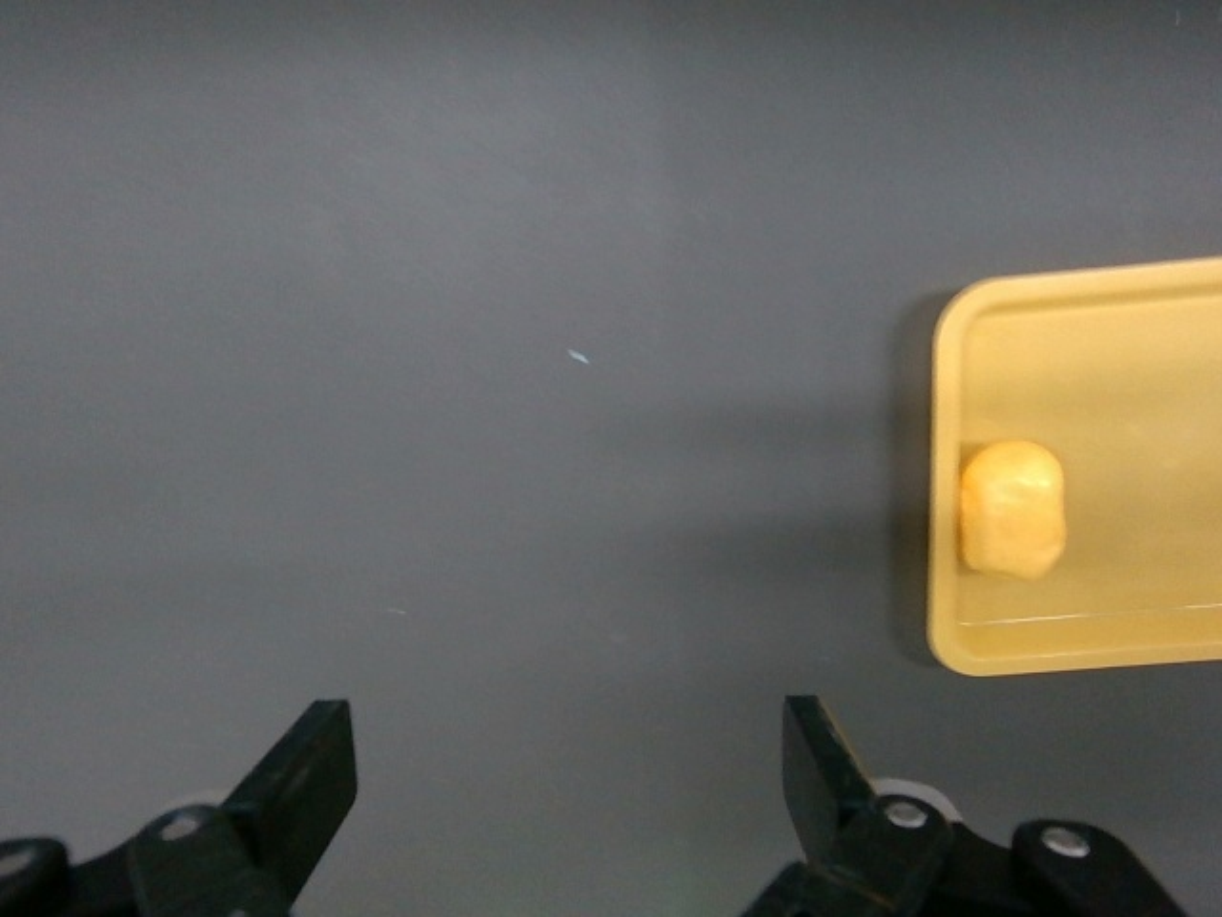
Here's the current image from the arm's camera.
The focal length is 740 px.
The tray is at a depth of 49.6cm.
The potato is at a depth of 44.2cm.
The length of the potato is about 8.3cm.
